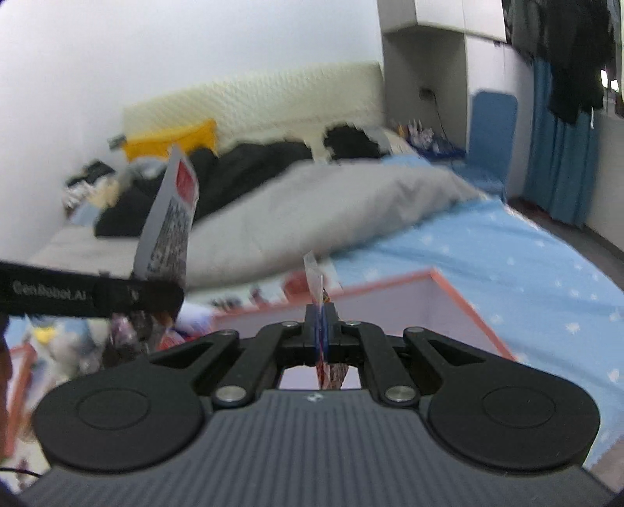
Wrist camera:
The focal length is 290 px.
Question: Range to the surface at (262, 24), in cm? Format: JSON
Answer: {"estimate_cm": 150}

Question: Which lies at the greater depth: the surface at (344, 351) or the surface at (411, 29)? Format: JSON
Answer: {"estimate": "surface at (411, 29)"}

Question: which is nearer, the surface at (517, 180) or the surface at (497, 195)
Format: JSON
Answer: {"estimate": "surface at (497, 195)"}

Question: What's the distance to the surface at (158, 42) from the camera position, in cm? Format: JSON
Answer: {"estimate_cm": 140}

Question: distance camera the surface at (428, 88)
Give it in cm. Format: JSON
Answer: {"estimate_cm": 180}

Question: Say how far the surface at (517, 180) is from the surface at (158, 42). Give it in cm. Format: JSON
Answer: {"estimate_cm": 287}

